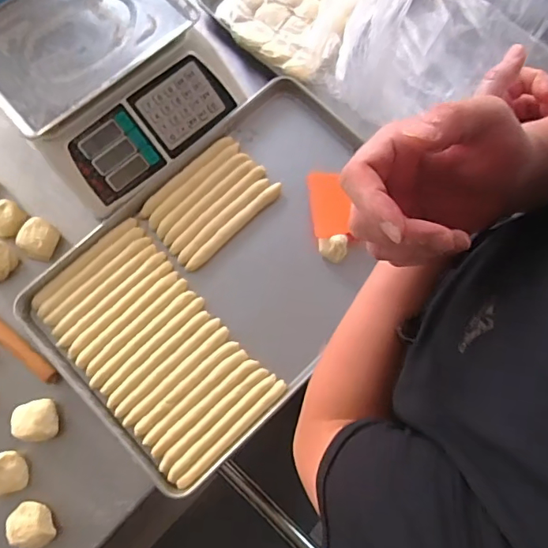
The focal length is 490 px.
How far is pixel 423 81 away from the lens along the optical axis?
33.29 inches

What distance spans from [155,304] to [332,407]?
439mm

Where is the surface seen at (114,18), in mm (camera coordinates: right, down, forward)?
(-265, -422, 821)

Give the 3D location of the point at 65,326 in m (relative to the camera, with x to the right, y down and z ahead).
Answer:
(-0.326, 0.083, 0.759)

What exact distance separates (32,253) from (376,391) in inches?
25.33

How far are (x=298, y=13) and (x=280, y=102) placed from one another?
0.582 feet

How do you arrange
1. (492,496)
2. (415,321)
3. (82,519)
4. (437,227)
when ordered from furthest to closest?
(82,519)
(415,321)
(437,227)
(492,496)

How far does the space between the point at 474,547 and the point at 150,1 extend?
2.855 feet

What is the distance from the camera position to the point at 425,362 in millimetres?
364

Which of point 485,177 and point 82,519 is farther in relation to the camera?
point 82,519

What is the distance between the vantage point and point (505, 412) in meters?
0.242

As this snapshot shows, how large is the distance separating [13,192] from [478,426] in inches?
33.80

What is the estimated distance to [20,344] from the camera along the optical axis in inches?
29.18

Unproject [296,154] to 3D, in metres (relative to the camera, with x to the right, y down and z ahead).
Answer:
(0.040, -0.212, 0.878)

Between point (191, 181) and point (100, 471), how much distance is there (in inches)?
18.95

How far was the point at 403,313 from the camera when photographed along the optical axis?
409 mm

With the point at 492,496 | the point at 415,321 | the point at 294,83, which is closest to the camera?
the point at 492,496

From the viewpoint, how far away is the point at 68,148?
76.0cm

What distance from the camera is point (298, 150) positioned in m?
0.879

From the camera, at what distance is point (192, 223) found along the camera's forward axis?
0.823 meters

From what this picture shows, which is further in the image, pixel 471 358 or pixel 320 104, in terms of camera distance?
pixel 320 104

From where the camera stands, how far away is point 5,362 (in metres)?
0.763

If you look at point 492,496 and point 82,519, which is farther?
point 82,519
